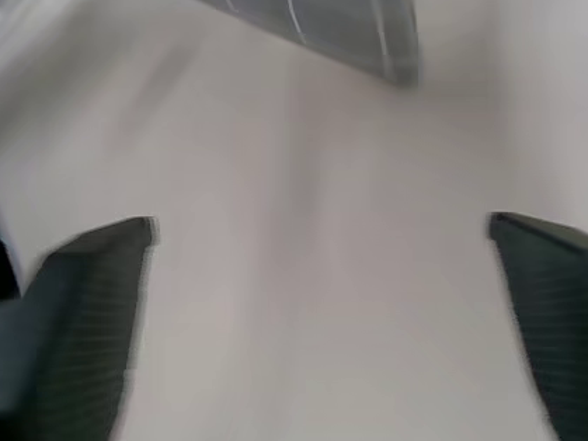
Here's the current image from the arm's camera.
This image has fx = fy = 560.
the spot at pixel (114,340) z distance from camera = 80 mm
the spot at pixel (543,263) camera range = 83 mm
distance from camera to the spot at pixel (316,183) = 249 mm
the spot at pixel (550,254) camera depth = 81 mm
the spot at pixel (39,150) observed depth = 359 mm
